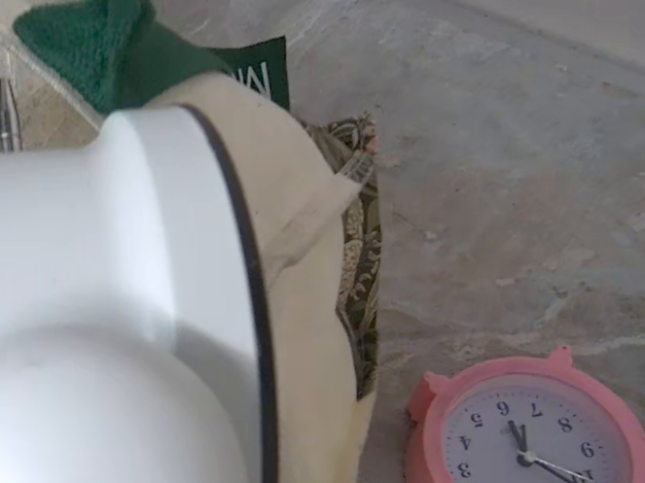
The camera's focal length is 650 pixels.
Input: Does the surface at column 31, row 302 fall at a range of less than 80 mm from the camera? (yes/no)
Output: no
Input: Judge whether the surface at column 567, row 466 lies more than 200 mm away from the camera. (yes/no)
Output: yes
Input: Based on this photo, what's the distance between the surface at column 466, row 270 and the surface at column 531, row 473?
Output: 141 mm
